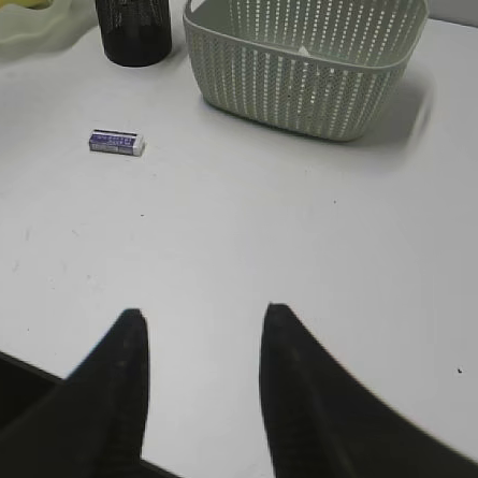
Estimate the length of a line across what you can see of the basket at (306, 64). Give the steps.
Physical span ≈ 19.0 cm
Edges: (192, 71), (404, 71)
Apparent span = 404 - 192 = 212 px
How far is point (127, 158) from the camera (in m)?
0.487
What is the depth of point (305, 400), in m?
0.083
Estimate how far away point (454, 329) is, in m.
0.372
